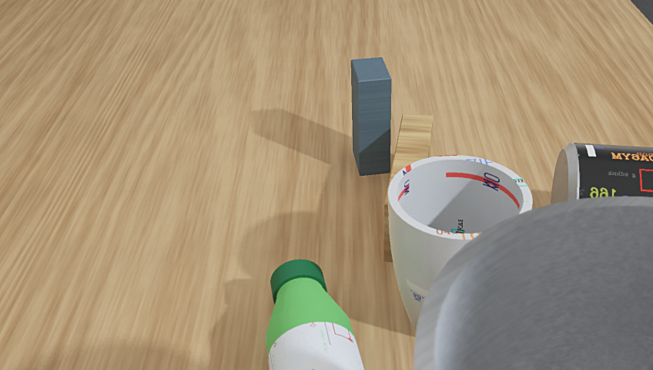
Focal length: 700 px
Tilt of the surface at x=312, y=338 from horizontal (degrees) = 2 degrees
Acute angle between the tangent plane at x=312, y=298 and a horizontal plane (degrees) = 21 degrees
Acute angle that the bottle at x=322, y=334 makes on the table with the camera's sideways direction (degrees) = 80 degrees
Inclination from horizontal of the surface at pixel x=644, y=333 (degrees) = 89 degrees
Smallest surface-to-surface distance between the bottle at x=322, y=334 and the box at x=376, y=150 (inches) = 5.2 inches
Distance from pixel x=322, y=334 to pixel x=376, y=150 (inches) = 7.8 inches
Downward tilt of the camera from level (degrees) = 35 degrees
